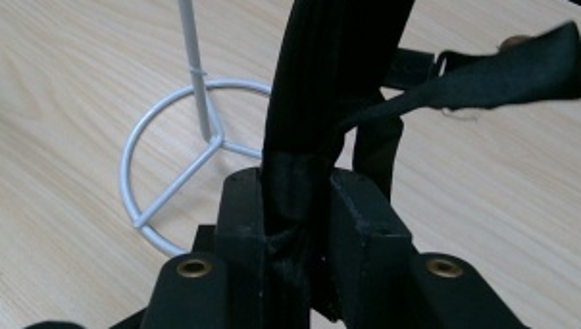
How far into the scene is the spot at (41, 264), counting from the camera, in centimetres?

about 23.4 centimetres

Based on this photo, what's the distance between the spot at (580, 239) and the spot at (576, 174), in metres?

about 0.047 metres

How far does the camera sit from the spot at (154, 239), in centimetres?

about 24.2 centimetres

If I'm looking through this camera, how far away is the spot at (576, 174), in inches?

about 11.5 inches

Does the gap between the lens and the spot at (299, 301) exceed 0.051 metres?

yep

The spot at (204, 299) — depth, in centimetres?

about 6.2 centimetres

